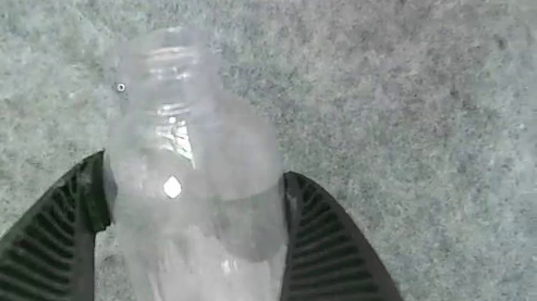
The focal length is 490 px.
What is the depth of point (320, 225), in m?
0.109
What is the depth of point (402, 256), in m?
0.188
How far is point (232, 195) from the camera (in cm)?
12.9
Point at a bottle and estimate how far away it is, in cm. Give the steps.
Position in the image: (194, 170)
Edge pixels: (109, 201), (281, 190)
Apparent size = sqrt((281 - 109)^2 + (201 - 190)^2) = 172 px
Real size ≈ 4.6 cm
Distance = focal length * real size / apparent size = 490 * 4.6 / 172 = 13.1 cm
